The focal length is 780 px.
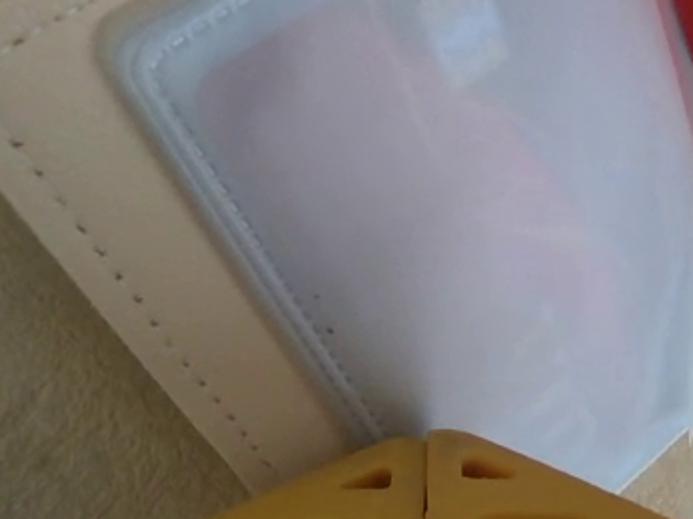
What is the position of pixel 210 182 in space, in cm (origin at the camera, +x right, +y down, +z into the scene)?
(-1.3, -0.8, 7.6)

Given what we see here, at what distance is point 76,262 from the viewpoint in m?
0.076

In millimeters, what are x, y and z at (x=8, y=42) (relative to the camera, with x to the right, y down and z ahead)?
(-28, -18, 67)

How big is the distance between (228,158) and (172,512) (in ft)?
0.142

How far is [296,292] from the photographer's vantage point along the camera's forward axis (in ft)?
0.278

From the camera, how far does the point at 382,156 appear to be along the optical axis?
8.3cm

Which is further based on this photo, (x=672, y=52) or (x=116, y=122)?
(x=672, y=52)

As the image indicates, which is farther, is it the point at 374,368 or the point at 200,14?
the point at 374,368

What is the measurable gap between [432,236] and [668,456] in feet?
0.244

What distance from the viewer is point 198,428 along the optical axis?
89mm

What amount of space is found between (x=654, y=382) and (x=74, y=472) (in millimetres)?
82

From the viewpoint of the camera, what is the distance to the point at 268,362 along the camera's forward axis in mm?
88

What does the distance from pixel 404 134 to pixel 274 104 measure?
0.015m

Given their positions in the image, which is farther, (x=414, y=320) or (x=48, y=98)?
(x=414, y=320)

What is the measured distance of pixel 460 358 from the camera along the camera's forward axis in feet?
0.321

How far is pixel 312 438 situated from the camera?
95 millimetres

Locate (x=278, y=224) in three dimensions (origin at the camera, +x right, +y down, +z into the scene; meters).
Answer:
(-0.007, -0.004, 0.081)

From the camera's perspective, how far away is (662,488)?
0.450 feet

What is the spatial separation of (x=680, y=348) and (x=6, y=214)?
96 mm

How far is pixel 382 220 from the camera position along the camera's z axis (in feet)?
0.280

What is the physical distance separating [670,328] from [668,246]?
0.048 ft
